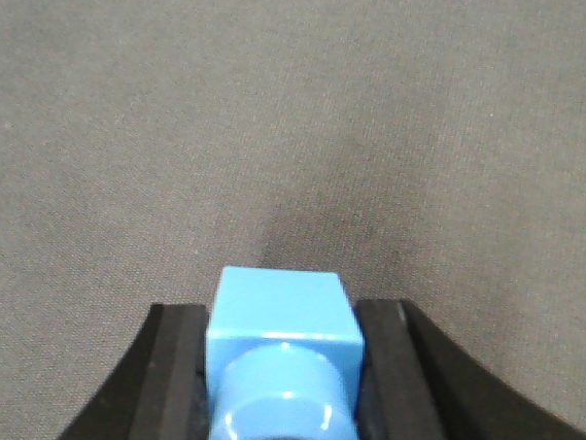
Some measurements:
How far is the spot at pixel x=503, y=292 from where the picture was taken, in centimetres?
Approx. 28.9 cm.
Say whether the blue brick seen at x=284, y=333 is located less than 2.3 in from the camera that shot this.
No.
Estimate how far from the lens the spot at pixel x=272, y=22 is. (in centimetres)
Approx. 34.7 cm.
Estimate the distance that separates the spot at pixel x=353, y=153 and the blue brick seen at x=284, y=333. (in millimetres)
Approx. 236 mm.
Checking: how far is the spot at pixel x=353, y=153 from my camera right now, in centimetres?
Approx. 31.7 cm.
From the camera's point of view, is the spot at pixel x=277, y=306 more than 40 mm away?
Yes.
